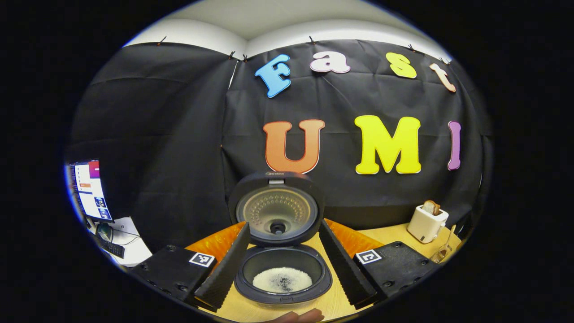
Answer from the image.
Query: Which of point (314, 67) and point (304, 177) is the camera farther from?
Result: Point (314, 67)
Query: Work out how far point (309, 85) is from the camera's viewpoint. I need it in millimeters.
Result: 615mm
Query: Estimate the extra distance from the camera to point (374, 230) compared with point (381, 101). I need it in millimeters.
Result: 85mm
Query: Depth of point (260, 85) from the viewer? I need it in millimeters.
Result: 732mm
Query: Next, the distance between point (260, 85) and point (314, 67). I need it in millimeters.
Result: 342mm
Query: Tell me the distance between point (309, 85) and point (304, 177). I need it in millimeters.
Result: 604mm
